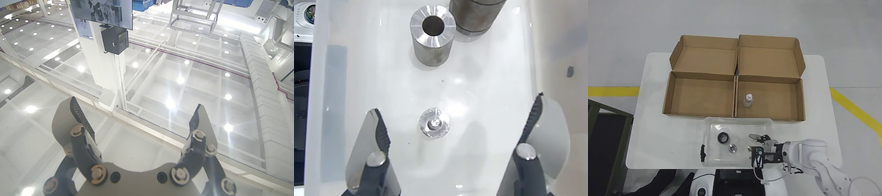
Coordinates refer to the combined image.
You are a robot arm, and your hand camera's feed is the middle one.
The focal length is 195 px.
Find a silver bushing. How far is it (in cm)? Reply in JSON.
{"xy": [432, 39], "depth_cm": 15.9}
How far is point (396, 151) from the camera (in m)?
0.196
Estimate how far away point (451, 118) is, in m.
0.206
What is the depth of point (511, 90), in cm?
21.7
